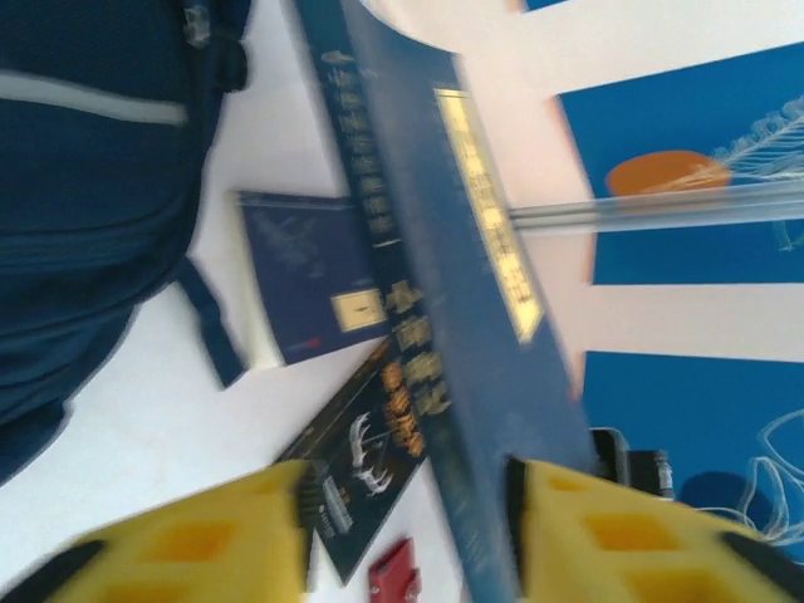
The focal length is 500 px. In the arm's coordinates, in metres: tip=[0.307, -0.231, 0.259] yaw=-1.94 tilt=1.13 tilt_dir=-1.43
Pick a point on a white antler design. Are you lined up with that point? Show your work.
White antler design: pixel (357, 449)
Going straight down, the gripper lands: left of the picture
Error right in the picture ≈ 0.295 m
Error up in the picture ≈ -0.097 m
Picture right, in the arm's axes = (cos(yaw), sin(yaw)) = (cos(-1.94), sin(-1.94)) = (-0.361, -0.933)
Picture up, in the arm's axes = (-sin(yaw), cos(yaw)) = (0.933, -0.361)
Move = error right × picture right + error up × picture up = 0.295 × (-0.361, -0.933) + (-0.097) × (0.933, -0.361) = (-0.197, -0.240) m
New position = tip + move = (0.307, -0.231) + (-0.197, -0.240) = (0.110, -0.471) m
Distance to move = √((-0.197)² + (-0.240)²) = 0.310 m
Lined up (within 0.02 m)? 0.310 ≥ 0.02, so no
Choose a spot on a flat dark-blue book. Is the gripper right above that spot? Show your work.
Flat dark-blue book: pixel (315, 269)
Going straight down, the gripper lands: left of the picture
Error right in the picture ≈ 0.228 m
Error up in the picture ≈ 0.065 m
Picture right, in the arm's axes = (cos(yaw), sin(yaw)) = (cos(-1.94), sin(-1.94)) = (-0.361, -0.933)
Picture up, in the arm's axes = (-sin(yaw), cos(yaw)) = (0.933, -0.361)
Move = error right × picture right + error up × picture up = 0.228 × (-0.361, -0.933) + 0.065 × (0.933, -0.361) = (-0.022, -0.236) m
New position = tip + move = (0.307, -0.231) + (-0.022, -0.236) = (0.285, -0.467) m
Distance to move = √((-0.022)² + (-0.236)²) = 0.237 m
Lined up (within 0.02 m)? 0.237 ≥ 0.02, so no
